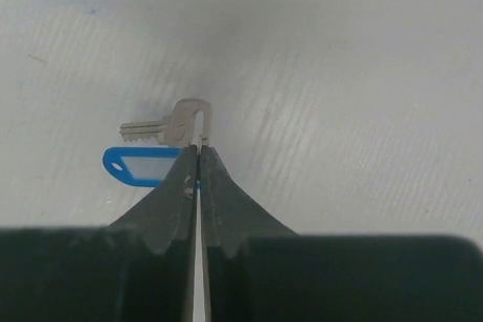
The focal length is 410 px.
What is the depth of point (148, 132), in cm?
20.7
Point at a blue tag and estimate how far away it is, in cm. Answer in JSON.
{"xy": [140, 164], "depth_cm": 20.4}
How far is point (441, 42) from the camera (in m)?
0.203
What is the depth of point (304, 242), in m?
0.033
